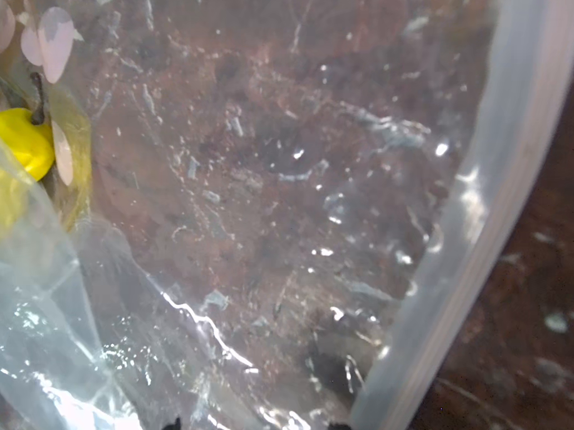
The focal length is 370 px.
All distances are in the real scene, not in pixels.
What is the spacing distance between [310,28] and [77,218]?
0.463ft

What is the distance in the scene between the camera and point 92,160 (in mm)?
161

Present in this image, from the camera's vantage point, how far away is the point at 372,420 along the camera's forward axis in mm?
100

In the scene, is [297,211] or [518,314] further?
[297,211]

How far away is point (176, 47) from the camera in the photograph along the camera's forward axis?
123mm

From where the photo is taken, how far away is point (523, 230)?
0.077 m

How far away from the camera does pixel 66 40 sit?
0.524ft

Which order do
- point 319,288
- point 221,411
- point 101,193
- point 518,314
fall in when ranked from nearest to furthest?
1. point 518,314
2. point 319,288
3. point 221,411
4. point 101,193

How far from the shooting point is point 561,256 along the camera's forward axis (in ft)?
0.245

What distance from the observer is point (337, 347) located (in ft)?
0.338

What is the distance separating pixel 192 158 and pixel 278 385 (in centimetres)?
7.4

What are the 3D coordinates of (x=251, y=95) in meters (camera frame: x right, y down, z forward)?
(-0.011, -0.032, 0.109)

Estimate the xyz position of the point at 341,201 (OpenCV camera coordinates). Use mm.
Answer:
(13, -3, 97)

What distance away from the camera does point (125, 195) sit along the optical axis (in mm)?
150

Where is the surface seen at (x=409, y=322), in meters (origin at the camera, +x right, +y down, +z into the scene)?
(0.029, 0.024, 0.092)

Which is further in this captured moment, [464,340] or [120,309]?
[120,309]

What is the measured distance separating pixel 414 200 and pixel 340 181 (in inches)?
0.73

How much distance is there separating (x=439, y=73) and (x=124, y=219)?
0.125 metres

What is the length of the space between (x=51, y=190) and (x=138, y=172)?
77 mm

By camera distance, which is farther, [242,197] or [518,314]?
[242,197]

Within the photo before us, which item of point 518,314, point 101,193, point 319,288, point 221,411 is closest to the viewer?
point 518,314

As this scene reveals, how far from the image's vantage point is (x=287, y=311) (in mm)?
111
